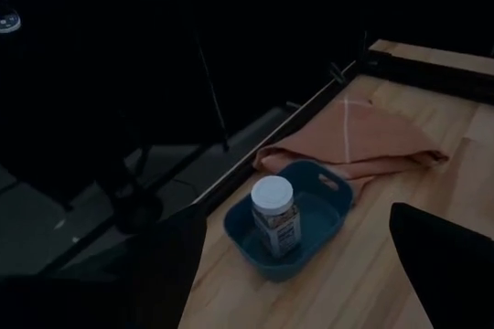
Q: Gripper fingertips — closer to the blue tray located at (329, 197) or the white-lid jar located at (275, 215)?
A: the white-lid jar
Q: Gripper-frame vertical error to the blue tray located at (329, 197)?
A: down by 0.125 m
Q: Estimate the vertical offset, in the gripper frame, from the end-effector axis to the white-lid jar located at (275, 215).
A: down by 0.098 m
